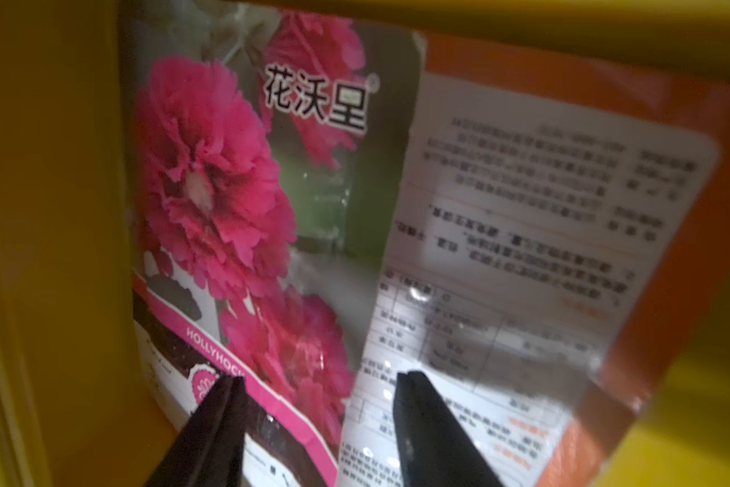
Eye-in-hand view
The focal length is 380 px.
<question>How far is it, along the gripper's heading, from the fingertips to the pink bag located at (x=226, y=192)?
[A] 2.1cm
[B] 4.0cm</question>
<answer>[B]</answer>
<question>On which side, left or right, of the fingers is the pink bag located at (x=226, y=192)?
[A] right
[B] left</question>
<answer>[B]</answer>
